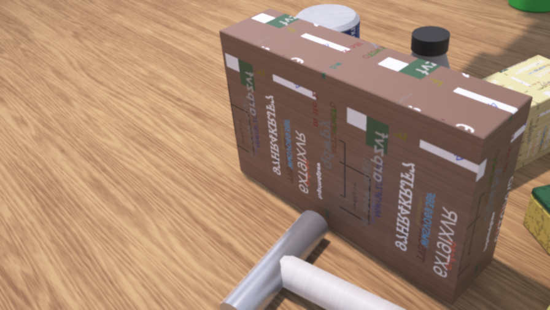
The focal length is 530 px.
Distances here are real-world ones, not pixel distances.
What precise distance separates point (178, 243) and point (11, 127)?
1.025 feet

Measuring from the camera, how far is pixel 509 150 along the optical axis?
33.5cm

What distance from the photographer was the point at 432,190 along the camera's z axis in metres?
0.345

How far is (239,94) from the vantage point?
0.466 m

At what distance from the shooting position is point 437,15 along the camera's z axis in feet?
2.593

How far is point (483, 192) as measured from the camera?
333 millimetres

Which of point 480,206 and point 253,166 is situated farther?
point 253,166

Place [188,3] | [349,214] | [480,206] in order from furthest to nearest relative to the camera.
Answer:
[188,3] → [349,214] → [480,206]

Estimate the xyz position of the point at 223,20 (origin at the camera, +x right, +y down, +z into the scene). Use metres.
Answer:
(-0.083, -0.214, 0.841)

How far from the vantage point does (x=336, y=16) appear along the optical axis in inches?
20.40

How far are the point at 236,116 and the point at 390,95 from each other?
186 millimetres

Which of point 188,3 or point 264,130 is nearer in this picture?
point 264,130

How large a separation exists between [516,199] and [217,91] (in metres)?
0.366

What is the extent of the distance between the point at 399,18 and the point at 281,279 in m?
0.528

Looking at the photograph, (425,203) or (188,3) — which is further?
(188,3)

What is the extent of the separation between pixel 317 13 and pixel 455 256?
0.282m

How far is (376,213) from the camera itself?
0.401 m

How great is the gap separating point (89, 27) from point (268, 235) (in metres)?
0.572

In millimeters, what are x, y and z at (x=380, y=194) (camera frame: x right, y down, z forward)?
(77, 29, 387)

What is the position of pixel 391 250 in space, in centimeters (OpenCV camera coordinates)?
(9.1, 7.3, 40.8)

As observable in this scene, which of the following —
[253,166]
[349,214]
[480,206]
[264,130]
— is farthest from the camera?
[253,166]

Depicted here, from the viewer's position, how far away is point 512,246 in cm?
42.7

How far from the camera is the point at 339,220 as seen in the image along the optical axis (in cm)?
44.3
